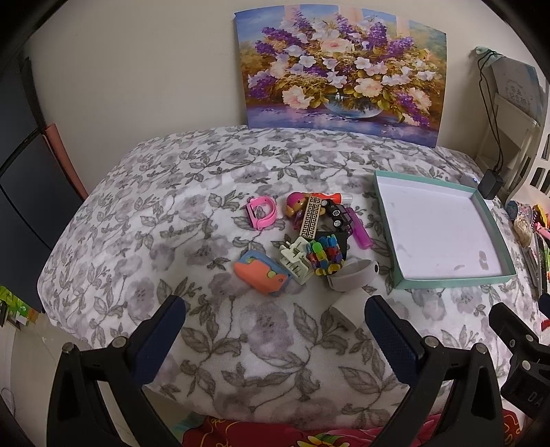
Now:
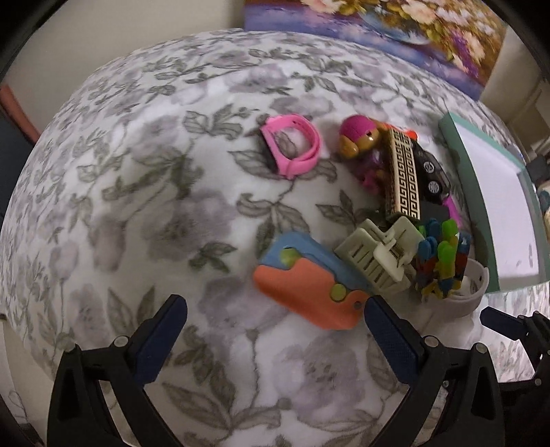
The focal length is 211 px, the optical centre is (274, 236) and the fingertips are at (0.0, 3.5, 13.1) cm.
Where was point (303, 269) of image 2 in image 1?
[255, 264]
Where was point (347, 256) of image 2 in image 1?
[280, 260]
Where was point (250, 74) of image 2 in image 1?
[246, 170]
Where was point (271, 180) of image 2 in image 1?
[250, 230]
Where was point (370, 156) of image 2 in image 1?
[297, 213]
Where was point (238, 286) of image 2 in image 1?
[229, 276]
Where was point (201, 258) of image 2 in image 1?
[213, 264]
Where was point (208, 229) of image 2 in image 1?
[217, 252]
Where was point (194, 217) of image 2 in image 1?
[211, 246]
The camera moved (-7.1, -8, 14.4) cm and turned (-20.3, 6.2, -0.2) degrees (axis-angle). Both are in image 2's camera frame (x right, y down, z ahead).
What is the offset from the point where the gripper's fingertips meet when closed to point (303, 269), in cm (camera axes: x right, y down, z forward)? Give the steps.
Same point in image 1: (255, 264)
Lens distortion: small
Corrected for the turn = (255, 264) rotated by (20.3, -6.2, 0.2) degrees = (231, 188)
Shift in y = 188 - 269 = -81 px
Pixels from centre = 188 - 236 = -48 px
Depth = (focal length · move down - pixels from centre · move ahead) / shift = (211 · (-8) - (-48) · 14.4) / (-81) = (-1688 - (-691.2)) / (-81) = -996.8 / (-81) = 12.3 cm
Right of the camera = (x - centre x) · depth / focal length = (303 - 274) · 12.3 / 211 = 1.7 cm
Down from the camera = (y - centre y) · depth / focal length = (269 - 236) · 12.3 / 211 = 1.9 cm
Offset = (right, down, depth) - fingertips = (1.7, 1.9, 12.3) - (0.0, 3.5, 13.1) = (1.7, -1.6, -0.8) cm
Between the fingers? maybe
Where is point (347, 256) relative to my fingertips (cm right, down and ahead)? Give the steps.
Same point in image 1: (280, 260)
Lens distortion: small
Corrected for the turn = (280, 260) rotated by (20.3, -6.2, 0.2) degrees = (257, 184)
Shift in x = 257 - 347 = -90 px
Pixels from centre = 257 - 274 = -17 px
Depth = (focal length · move right - pixels from centre · move ahead) / shift = (211 · (-7.1) - (-17) · 14.4) / (-90) = (-1498.1 - (-244.8)) / (-90) = -1253.3 / (-90) = 13.9 cm
Right of the camera ≈ 5.1 cm
Down from the camera ≈ 1.4 cm
Offset = (right, down, depth) - fingertips = (5.1, 1.4, 13.9) - (0.0, 3.5, 13.1) = (5.1, -2.1, 0.8) cm
Between the fingers? no
